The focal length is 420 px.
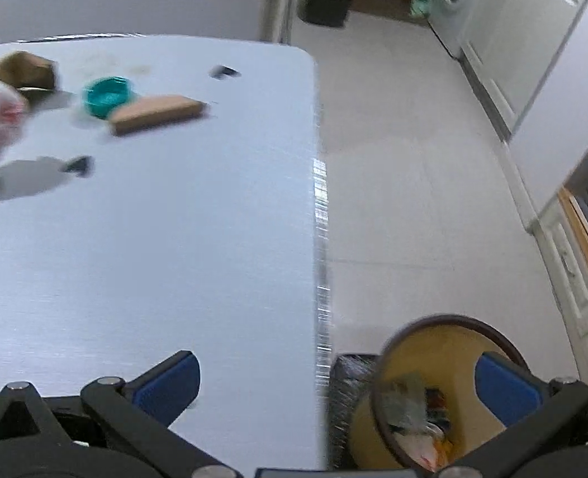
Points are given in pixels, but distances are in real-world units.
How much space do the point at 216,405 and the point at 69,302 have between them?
4.77 inches

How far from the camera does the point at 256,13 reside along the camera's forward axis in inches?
36.64

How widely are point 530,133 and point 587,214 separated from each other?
0.462 meters

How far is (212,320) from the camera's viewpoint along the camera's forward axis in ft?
0.841

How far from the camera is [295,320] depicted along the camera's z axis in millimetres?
264

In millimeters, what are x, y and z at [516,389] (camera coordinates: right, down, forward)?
(63, 43, 102)

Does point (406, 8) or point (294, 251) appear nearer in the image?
point (294, 251)

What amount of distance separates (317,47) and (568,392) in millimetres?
2216

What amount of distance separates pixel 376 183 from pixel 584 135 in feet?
2.490

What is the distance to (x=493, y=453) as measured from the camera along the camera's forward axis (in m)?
0.063

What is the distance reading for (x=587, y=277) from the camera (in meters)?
1.064

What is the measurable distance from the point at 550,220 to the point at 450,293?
50.9cm

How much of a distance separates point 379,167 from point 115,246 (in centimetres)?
132.3

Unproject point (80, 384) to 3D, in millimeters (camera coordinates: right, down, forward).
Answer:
(-131, 85, 218)

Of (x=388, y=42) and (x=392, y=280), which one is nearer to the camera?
(x=392, y=280)

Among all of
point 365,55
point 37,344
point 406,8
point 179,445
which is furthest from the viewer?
point 406,8

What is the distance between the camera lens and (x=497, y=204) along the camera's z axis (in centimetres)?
148.0

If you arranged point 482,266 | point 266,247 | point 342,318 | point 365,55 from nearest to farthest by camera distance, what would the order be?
1. point 266,247
2. point 342,318
3. point 482,266
4. point 365,55

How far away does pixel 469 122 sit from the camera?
1.807 m

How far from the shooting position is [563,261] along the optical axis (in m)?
1.200

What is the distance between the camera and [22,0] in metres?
0.827

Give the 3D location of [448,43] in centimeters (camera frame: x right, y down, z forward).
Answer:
(92.9, -123.4, 226.5)

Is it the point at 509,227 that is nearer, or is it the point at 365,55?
the point at 509,227
